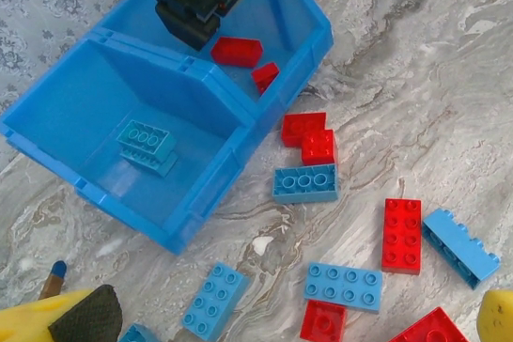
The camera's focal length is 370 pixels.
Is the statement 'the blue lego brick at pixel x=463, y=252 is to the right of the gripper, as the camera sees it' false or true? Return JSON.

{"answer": "true"}

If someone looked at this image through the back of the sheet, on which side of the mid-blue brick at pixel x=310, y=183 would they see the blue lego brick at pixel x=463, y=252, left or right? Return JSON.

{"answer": "left"}

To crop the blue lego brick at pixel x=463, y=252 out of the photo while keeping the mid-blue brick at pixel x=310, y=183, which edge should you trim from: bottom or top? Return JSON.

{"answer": "bottom"}

